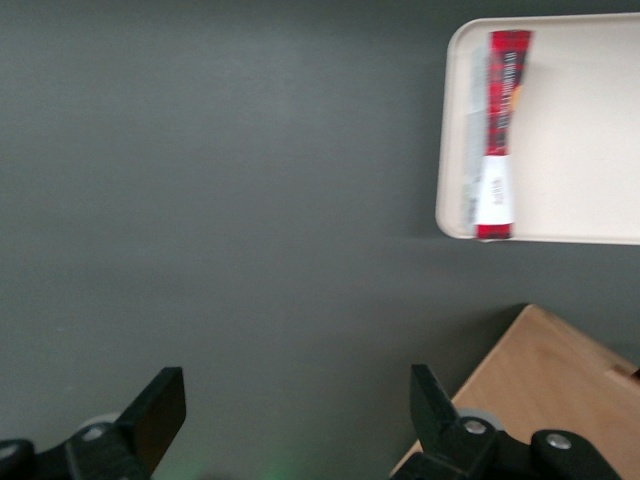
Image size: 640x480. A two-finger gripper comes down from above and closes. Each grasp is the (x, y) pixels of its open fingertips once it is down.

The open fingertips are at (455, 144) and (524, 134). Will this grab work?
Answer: Yes

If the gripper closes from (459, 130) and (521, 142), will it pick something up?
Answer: Yes

